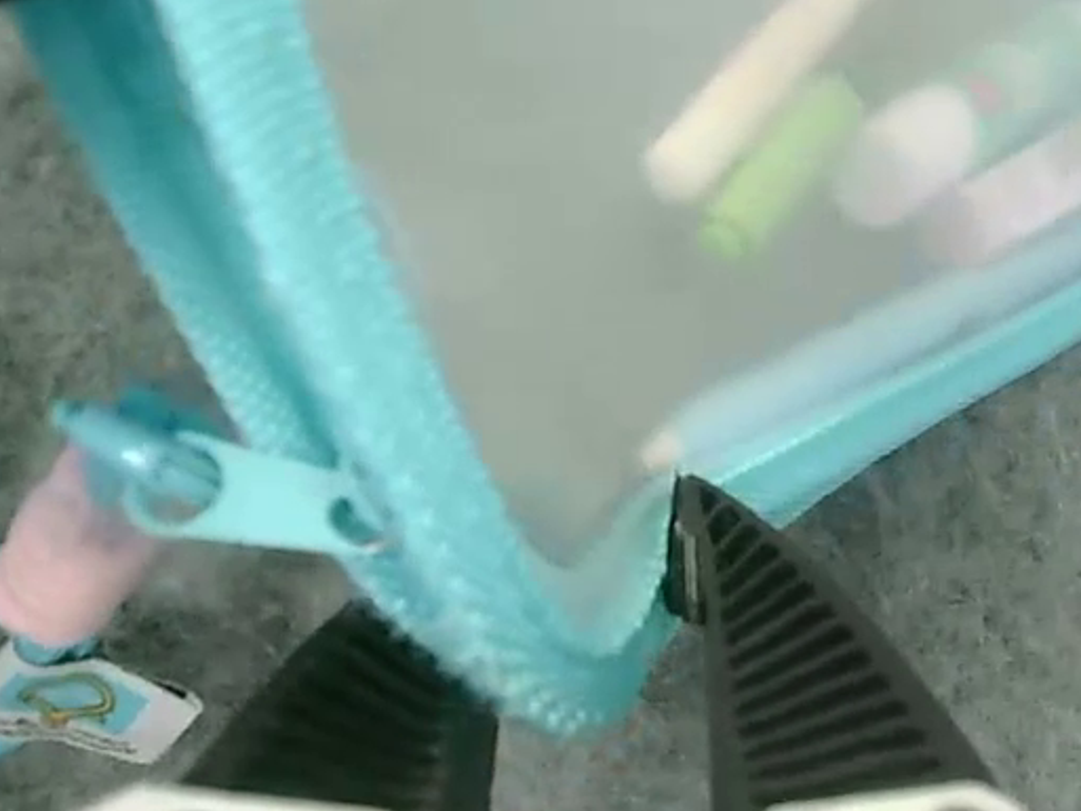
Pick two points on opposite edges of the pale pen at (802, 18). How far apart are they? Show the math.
Physical size: about 1.3 cm
Edge pixels: (783, 1), (834, 45)
Size in pixels = sqrt((834 - 783)^2 + (45 - 1)^2) = 67 px
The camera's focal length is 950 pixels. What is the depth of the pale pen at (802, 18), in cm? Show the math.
Depth = focal length * physical size / size in pixels = 950 * 1.3 / 67 = 18.4 cm
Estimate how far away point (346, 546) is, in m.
0.09
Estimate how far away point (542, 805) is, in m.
0.18
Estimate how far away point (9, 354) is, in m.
0.16
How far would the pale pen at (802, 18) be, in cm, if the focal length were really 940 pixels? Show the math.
Depth = focal length * physical size / size in pixels = 940 * 1.3 / 67 = 18.2 cm
